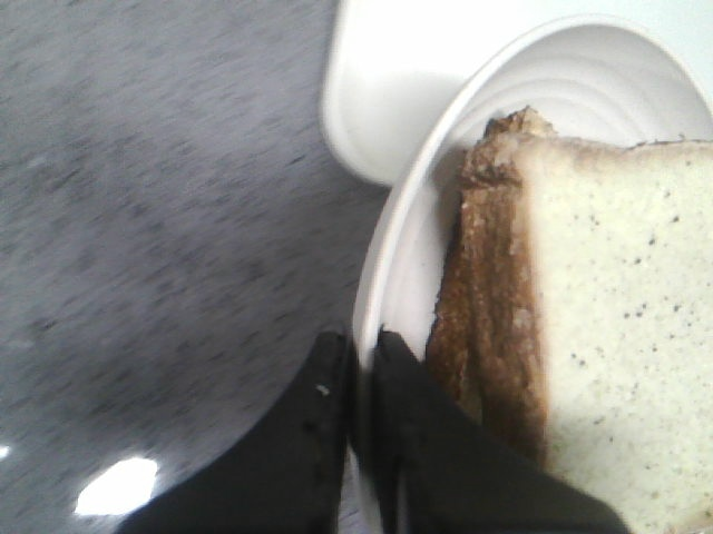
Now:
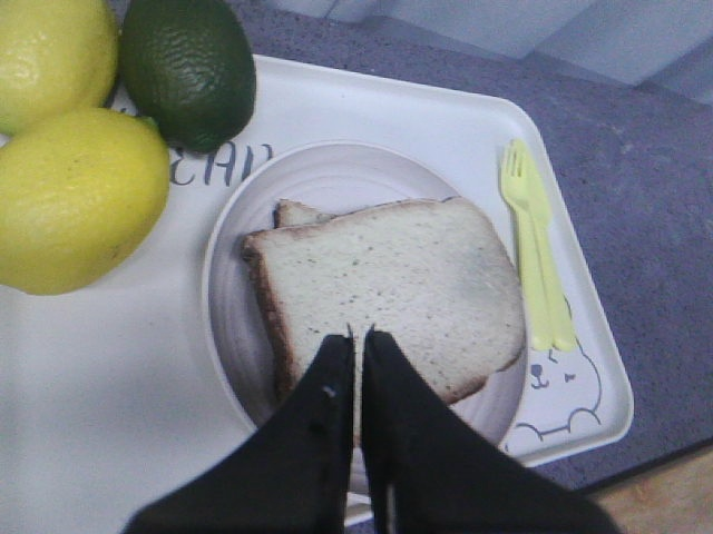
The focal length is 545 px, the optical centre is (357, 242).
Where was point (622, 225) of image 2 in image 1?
out of view
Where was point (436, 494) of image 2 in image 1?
on the gripper
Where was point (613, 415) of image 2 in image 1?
out of view
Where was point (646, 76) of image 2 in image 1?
out of view
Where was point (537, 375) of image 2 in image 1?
out of view
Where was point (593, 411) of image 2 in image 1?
out of view
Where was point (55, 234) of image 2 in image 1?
out of view
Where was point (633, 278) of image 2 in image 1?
out of view
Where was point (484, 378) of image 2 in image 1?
out of view
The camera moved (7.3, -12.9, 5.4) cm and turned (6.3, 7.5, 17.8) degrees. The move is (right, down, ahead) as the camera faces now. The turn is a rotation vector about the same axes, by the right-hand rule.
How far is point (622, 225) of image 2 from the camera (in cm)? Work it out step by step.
In image 1: out of view, so can't triangulate
Depth by eye ≈ 48.1 cm
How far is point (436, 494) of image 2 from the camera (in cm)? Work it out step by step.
In image 1: it moves with the camera, so can't triangulate
Depth by eye ≈ 6.2 cm
